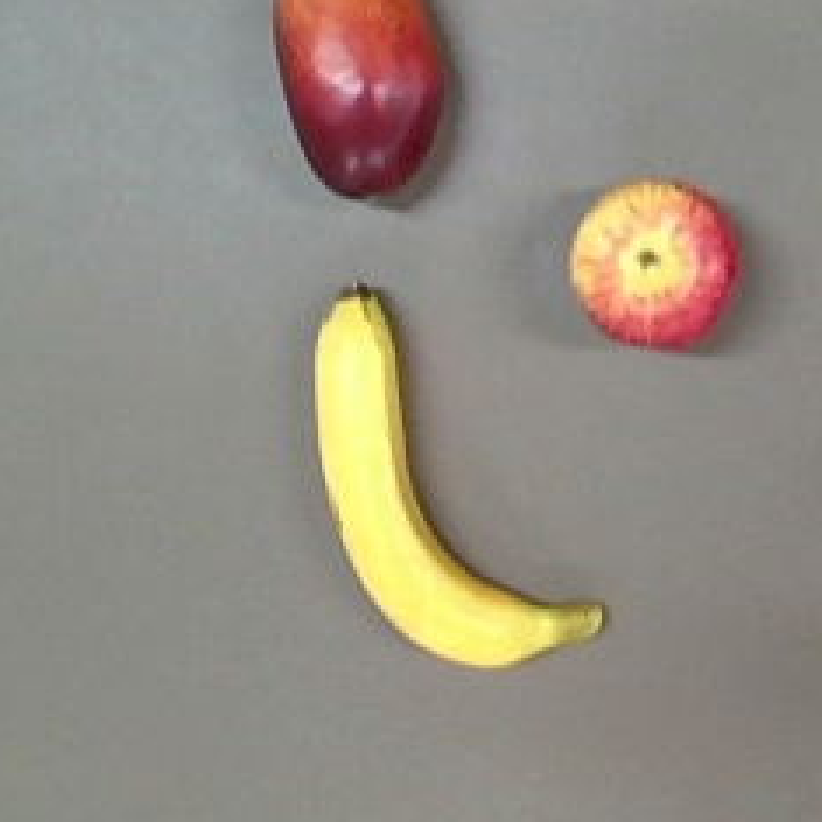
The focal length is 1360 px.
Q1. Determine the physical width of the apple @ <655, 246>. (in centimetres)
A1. Looks like 6.8cm.

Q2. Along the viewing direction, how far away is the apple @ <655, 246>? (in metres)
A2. Around 0.556m.

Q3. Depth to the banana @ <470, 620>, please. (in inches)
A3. About 24.2in.

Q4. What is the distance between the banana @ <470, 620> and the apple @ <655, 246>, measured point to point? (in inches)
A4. Straight line: 7.5in.

